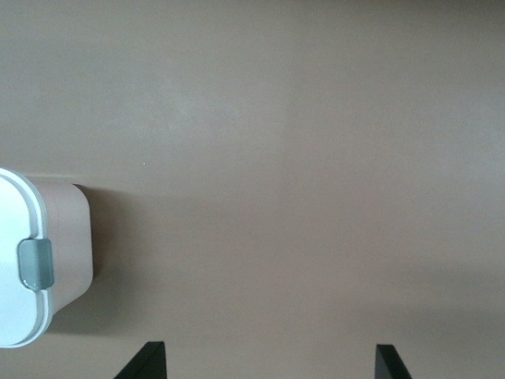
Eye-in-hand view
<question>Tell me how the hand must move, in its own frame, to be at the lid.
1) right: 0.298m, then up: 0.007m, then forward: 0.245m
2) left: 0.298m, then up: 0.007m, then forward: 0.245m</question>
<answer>2</answer>
